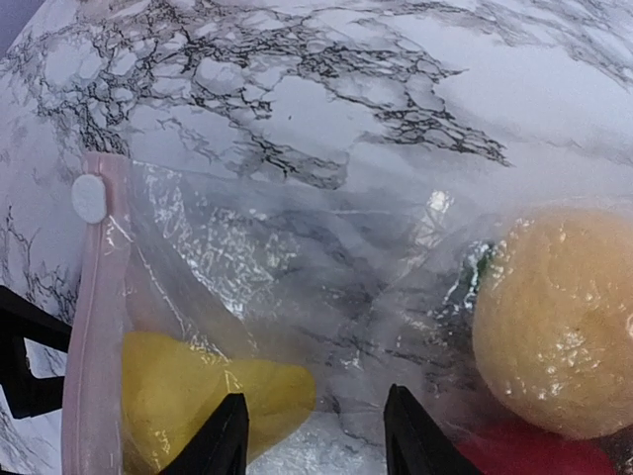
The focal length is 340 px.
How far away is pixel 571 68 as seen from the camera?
0.476 feet

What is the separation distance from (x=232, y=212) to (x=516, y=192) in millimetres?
136

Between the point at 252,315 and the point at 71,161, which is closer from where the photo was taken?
the point at 252,315

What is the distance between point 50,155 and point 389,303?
250mm

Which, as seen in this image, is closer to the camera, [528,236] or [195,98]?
[528,236]

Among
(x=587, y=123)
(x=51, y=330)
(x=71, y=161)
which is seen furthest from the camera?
(x=71, y=161)

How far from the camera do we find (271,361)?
141mm

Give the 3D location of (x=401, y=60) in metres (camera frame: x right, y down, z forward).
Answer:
(0.050, -0.094, 0.163)

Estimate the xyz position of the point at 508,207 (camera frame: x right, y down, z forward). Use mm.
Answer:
(92, -13, 138)

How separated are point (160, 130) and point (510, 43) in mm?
214

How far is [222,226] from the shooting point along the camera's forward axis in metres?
0.160

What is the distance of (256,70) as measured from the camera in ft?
0.583

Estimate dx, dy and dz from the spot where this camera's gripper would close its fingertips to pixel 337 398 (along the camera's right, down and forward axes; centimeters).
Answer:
(1.0, 1.8, 4.0)

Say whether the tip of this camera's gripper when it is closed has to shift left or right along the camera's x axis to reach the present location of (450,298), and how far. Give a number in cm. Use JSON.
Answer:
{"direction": "right", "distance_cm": 5.8}

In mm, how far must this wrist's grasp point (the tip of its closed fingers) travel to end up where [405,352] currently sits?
55

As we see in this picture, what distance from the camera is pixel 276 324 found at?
14.6cm

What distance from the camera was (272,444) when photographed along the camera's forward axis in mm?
131

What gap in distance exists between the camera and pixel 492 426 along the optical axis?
11.9 cm

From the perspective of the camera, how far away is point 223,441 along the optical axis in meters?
0.068

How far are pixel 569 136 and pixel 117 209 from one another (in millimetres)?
251

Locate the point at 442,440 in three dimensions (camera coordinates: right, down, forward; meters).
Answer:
(0.030, 0.046, 0.063)

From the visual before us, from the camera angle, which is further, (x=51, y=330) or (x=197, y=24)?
(x=197, y=24)

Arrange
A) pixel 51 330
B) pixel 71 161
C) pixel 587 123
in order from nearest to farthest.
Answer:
pixel 51 330
pixel 587 123
pixel 71 161

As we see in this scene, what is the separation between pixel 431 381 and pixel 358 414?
0.112ft

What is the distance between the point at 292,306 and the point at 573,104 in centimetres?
18.7

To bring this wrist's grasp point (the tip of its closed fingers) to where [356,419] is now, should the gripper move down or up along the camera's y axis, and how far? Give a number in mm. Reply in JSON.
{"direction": "down", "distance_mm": 27}

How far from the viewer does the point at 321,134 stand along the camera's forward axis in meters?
0.161
